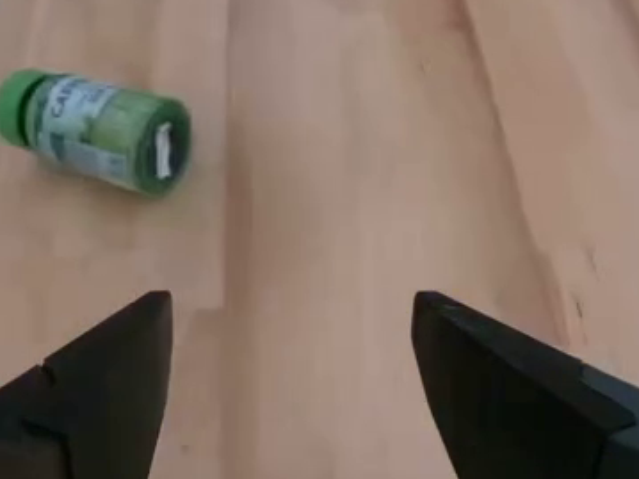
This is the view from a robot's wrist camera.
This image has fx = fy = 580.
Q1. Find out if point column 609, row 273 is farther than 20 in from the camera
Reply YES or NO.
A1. NO

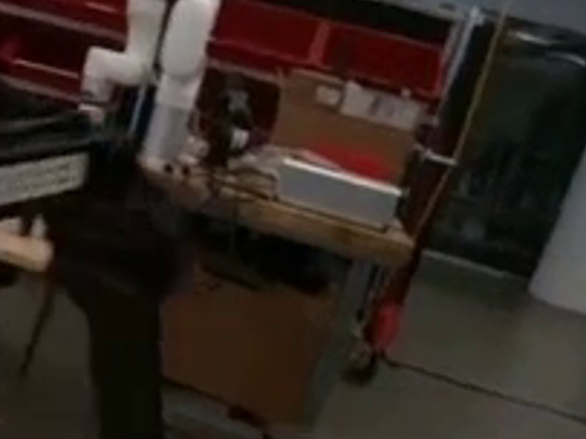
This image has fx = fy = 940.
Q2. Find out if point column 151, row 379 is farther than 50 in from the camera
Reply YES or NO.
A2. NO

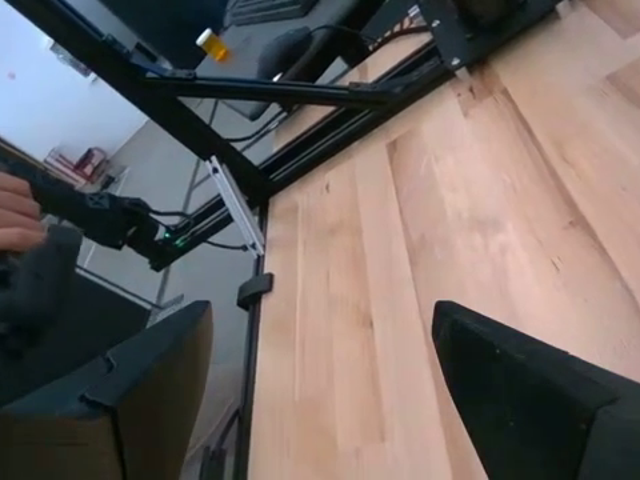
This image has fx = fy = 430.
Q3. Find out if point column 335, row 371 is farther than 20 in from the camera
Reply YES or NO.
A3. NO

